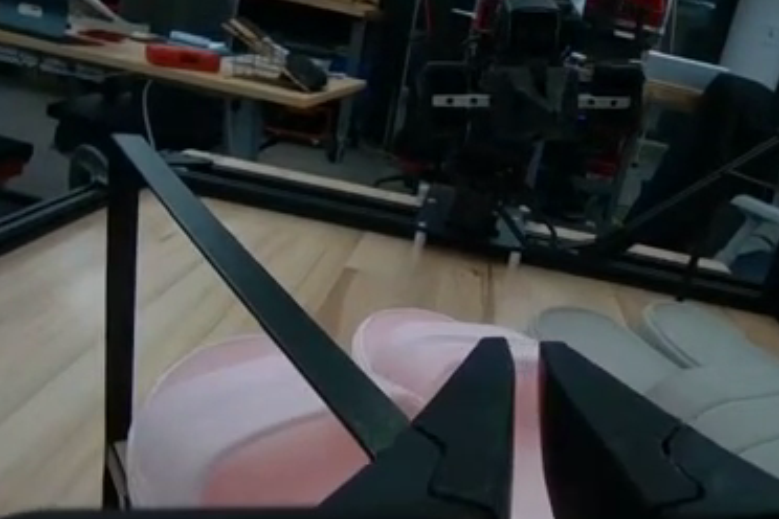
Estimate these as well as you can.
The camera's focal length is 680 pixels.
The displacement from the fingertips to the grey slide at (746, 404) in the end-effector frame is 12.3 cm to the right, 11.8 cm down and 18.3 cm forward.
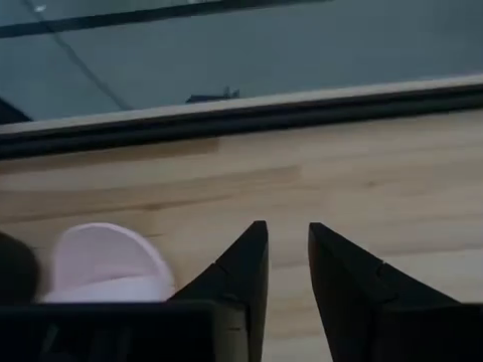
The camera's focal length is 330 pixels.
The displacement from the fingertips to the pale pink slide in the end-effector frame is 12.9 cm to the left, 9.8 cm down and 12.7 cm forward.
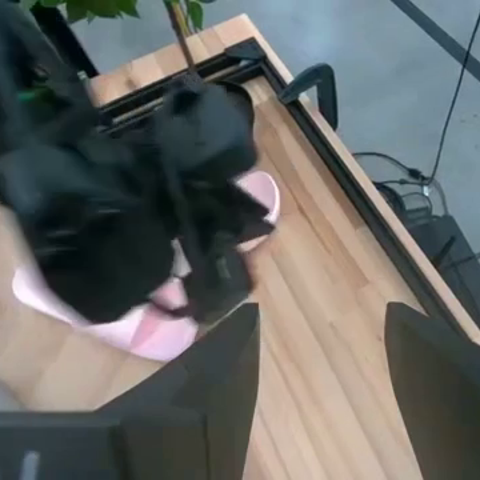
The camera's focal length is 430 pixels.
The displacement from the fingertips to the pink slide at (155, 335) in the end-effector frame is 15.9 cm to the left, 21.0 cm down and 31.8 cm forward.
